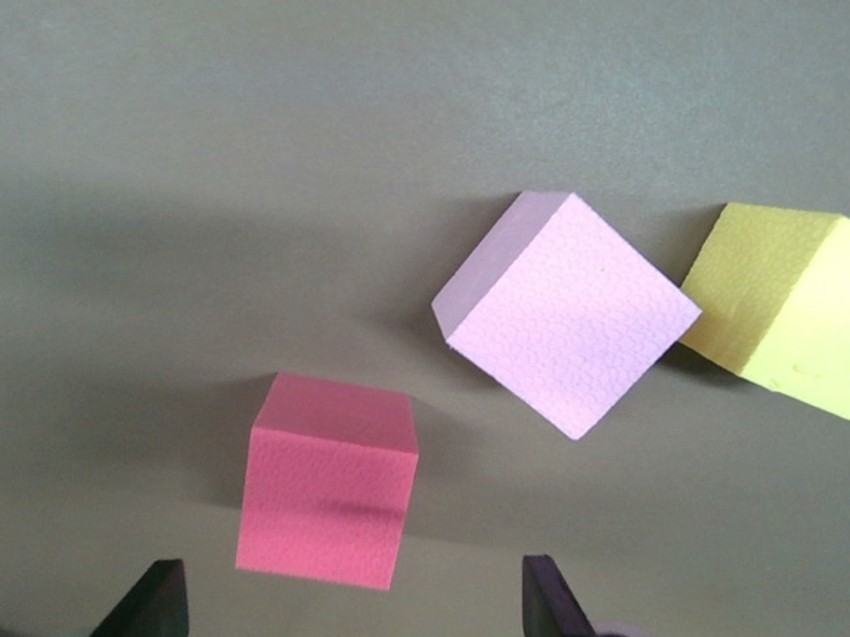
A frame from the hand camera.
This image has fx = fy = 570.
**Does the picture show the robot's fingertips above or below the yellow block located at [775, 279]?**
Below.

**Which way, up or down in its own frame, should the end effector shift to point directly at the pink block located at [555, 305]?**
up

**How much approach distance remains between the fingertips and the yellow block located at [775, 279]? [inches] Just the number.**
1.5

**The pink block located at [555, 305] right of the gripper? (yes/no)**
Yes.

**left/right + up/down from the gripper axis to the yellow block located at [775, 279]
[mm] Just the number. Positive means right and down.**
+142, -82

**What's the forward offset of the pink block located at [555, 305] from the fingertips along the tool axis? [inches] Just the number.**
1.0

